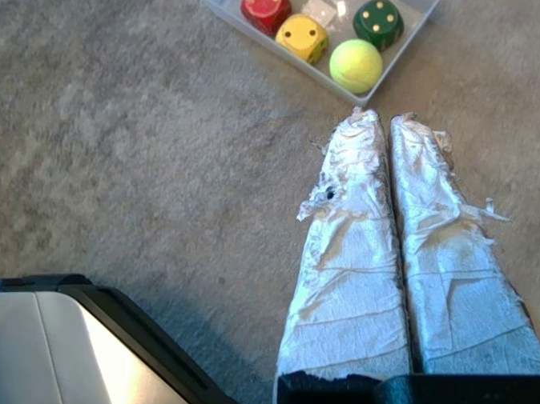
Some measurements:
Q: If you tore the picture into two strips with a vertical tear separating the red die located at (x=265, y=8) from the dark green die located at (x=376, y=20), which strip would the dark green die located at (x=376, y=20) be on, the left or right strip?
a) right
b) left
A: a
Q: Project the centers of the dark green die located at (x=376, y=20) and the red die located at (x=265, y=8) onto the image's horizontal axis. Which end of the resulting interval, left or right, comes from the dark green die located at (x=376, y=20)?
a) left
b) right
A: b
